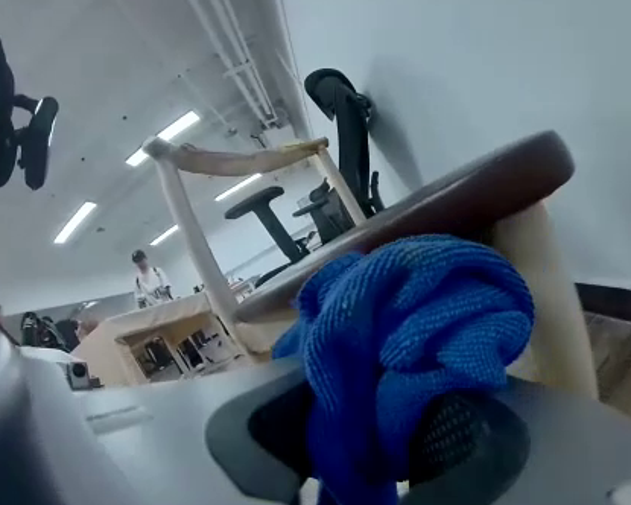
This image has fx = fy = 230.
Depth of pixel (181, 216) from the viewer?
0.292 meters
Is pixel (428, 304) or is pixel (551, 93) the farther one from the camera?
pixel (551, 93)
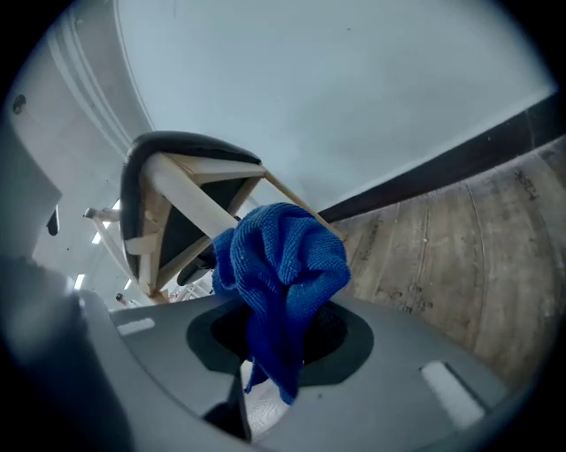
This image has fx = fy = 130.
Depth of pixel (349, 119) from the viewer?
0.249 meters
Is pixel (362, 242) or is pixel (326, 259) the farther one from the camera?
pixel (362, 242)
